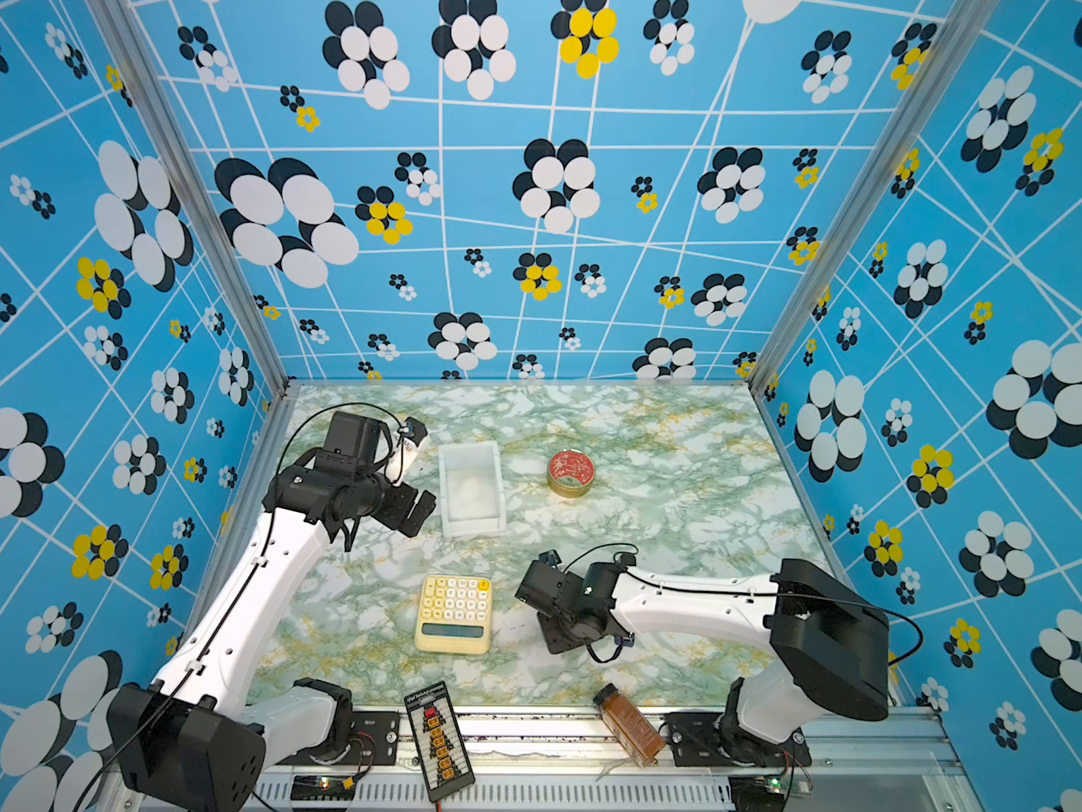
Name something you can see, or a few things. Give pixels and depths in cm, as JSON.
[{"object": "black card with orange buttons", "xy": [432, 719], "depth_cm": 75.0}, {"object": "yellow calculator", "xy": [455, 611], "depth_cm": 85.3}]
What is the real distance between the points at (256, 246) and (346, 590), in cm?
68.7
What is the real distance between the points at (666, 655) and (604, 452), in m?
0.42
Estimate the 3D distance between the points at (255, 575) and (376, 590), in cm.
47.0
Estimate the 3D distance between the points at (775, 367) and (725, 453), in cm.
27.0
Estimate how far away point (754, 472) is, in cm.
105.8
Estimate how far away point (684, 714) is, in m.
0.77
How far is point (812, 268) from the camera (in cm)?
100.3
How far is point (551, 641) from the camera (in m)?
0.75
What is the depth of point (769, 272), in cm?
103.1
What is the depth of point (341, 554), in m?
0.95
